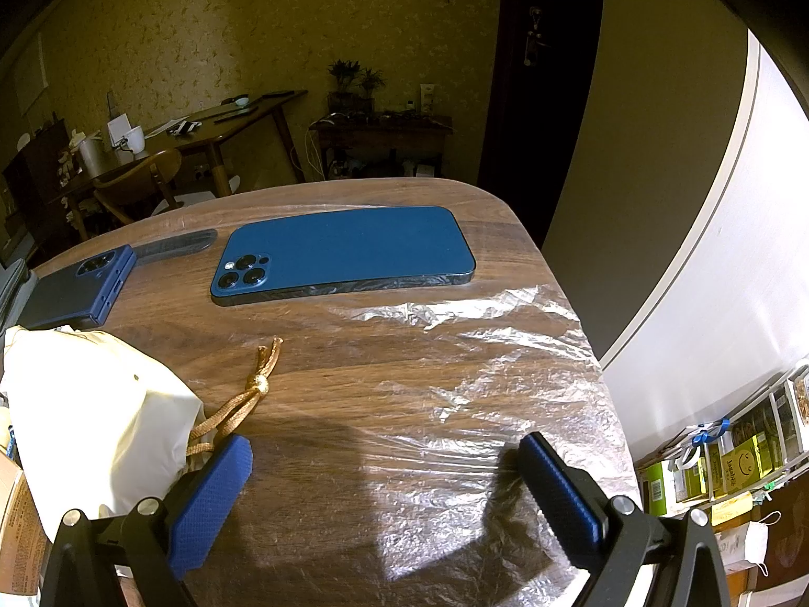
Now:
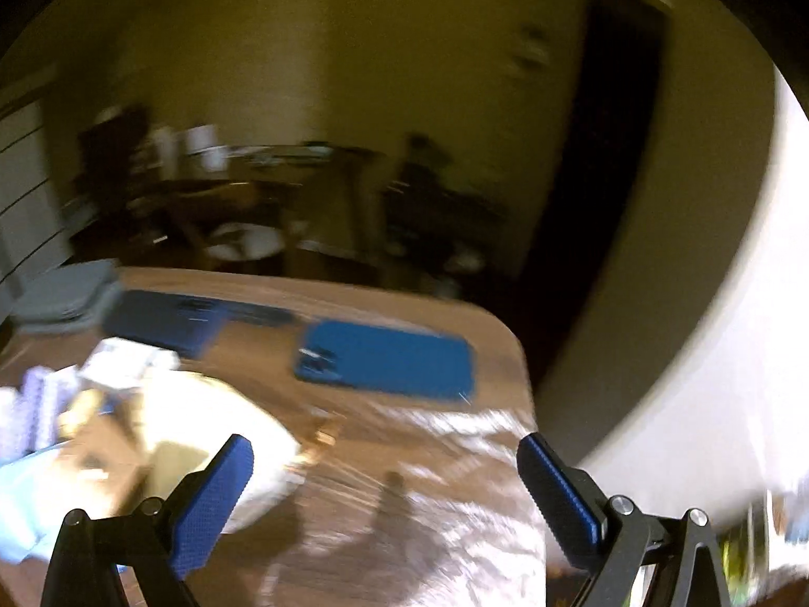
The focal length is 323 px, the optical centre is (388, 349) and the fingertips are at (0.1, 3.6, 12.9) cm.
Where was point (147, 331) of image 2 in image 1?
[53, 313]
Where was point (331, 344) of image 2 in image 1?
[257, 248]
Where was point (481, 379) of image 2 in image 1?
[482, 254]
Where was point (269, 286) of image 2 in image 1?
[187, 215]
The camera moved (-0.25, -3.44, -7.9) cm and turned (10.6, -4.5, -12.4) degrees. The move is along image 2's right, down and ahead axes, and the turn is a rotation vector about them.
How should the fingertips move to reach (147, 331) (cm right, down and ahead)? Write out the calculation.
Match in image 1: (53, 313)
Lens distortion: too large to triangulate
Depth ≈ 24.2 cm
Right of the camera ≈ -22.7 cm
Down from the camera ≈ -1.7 cm
From the fingertips = (right, down, depth) − fingertips = (-22.7, -1.7, 24.2) − (0.1, 3.6, 12.9) = (-22.8, -5.3, 11.3) cm
Between the fingers? no
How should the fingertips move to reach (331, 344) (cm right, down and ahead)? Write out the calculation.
Match in image 1: (257, 248)
Lens distortion: too large to triangulate
Depth ≈ 26.2 cm
Right of the camera = (x − centre x) × depth ÷ focal length = (331 − 388) × 26.2 ÷ 323 = -4.6 cm
Down from the camera = (y − centre y) × depth ÷ focal length = (344 − 349) × 26.2 ÷ 323 = -0.4 cm
From the fingertips = (right, down, depth) − fingertips = (-4.6, -0.4, 26.2) − (0.1, 3.6, 12.9) = (-4.7, -4.0, 13.3) cm
Between the fingers? no
